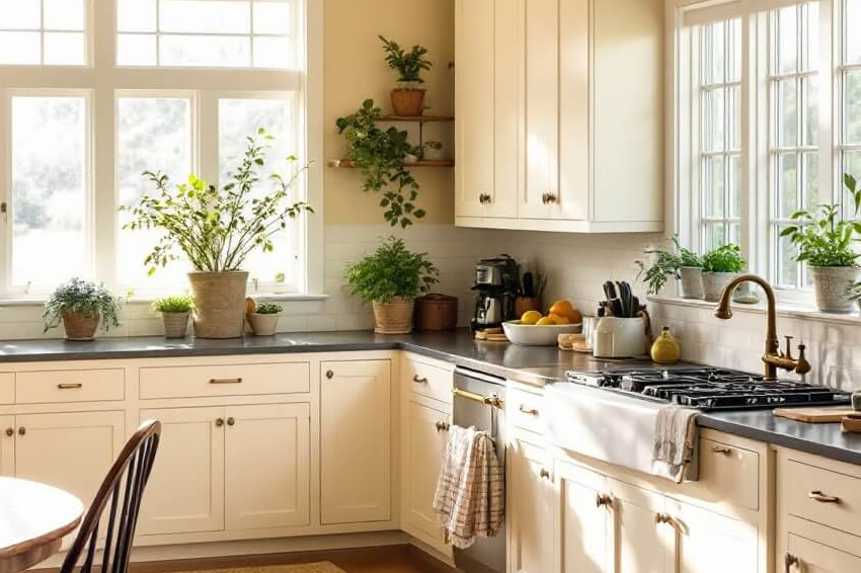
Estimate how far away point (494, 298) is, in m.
6.75
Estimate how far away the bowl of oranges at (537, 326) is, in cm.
615.2
